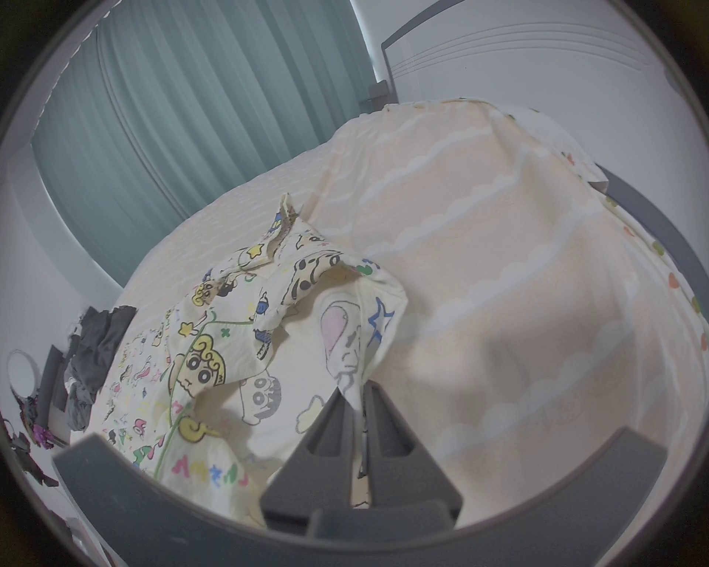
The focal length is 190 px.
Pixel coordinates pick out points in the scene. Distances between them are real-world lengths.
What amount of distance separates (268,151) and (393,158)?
1.35 metres

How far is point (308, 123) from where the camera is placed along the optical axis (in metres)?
1.04

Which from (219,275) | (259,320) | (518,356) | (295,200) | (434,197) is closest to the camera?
(518,356)

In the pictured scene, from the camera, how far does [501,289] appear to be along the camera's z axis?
0.12 meters

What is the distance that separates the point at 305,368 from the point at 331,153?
0.47m

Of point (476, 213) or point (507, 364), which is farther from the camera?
point (476, 213)

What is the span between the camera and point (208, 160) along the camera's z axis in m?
1.02

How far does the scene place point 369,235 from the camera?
192 mm

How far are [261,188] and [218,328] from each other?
655 mm

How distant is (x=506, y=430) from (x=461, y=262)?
0.12 m

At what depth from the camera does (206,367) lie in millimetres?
130

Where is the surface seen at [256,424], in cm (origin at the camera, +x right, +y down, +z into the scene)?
(-7.6, 10.9, 11.8)

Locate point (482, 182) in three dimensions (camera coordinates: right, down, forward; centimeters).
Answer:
(12.5, -9.8, 15.1)

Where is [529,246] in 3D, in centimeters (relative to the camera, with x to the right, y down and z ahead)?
(13.5, -2.8, 11.4)

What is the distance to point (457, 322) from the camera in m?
0.12

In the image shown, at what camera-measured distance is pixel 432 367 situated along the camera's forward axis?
0.11 metres

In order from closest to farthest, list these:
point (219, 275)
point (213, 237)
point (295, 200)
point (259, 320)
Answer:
point (259, 320), point (219, 275), point (295, 200), point (213, 237)

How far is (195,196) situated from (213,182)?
0.20 m

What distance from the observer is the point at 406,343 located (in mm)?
123

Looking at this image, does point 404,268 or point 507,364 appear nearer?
point 507,364

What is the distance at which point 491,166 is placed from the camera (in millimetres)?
150

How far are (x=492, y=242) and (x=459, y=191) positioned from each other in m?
0.06

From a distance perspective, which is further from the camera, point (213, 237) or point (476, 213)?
point (213, 237)
